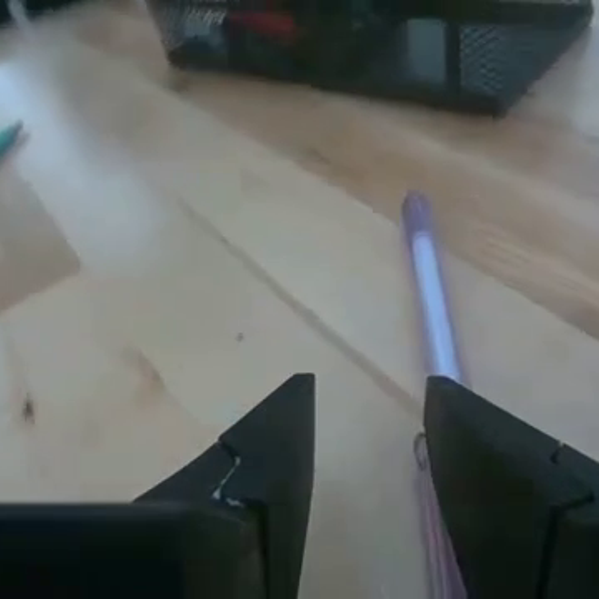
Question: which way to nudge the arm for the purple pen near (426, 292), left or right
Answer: It's right for the purple pen near (426, 292).

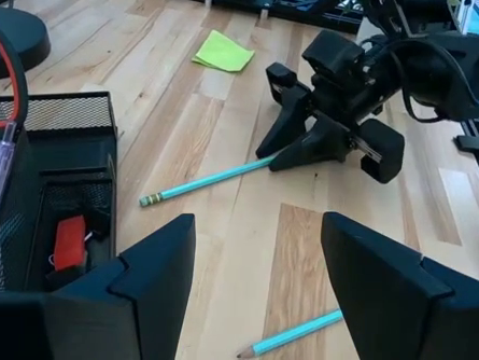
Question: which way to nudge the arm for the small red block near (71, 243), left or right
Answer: It's left for the small red block near (71, 243).

